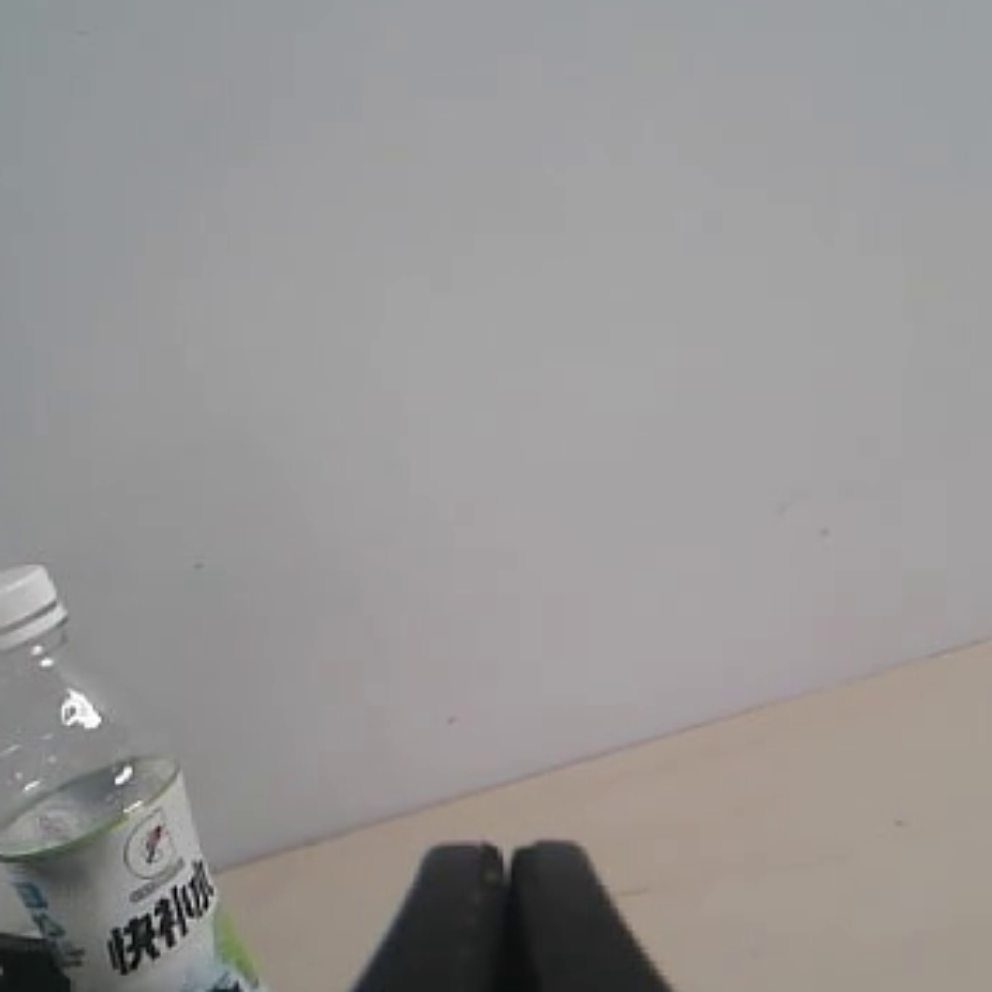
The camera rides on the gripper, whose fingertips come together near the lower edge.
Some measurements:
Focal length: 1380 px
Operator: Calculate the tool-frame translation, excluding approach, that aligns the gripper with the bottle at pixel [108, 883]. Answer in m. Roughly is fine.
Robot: It's 0.13 meters left and 0.19 meters down.
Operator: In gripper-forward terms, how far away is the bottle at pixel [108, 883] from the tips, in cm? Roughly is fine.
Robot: Something like 30 centimeters.
